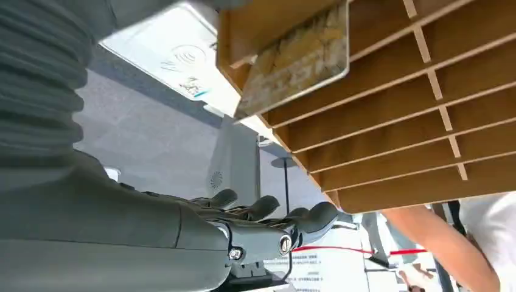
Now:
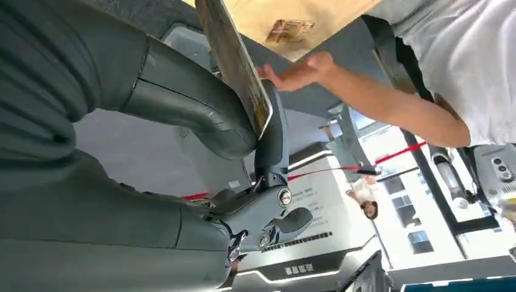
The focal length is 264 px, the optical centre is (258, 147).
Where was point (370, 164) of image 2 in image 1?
[385, 253]
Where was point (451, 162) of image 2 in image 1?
out of view
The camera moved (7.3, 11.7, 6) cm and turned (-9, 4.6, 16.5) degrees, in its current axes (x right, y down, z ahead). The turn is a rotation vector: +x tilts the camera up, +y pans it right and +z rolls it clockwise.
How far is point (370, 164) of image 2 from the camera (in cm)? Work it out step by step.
In image 1: (385, 253)
Lens distortion: small
Corrected for the turn = (385, 253) rotated by (9, -4.6, -16.5) degrees = (373, 171)
Shift in y = 171 - 164 = 7 px, too small to triangulate
Depth by eye ≈ 340.5 cm
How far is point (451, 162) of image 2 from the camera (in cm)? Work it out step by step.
In image 1: out of view, so can't triangulate
Depth by eye ≈ 165.0 cm
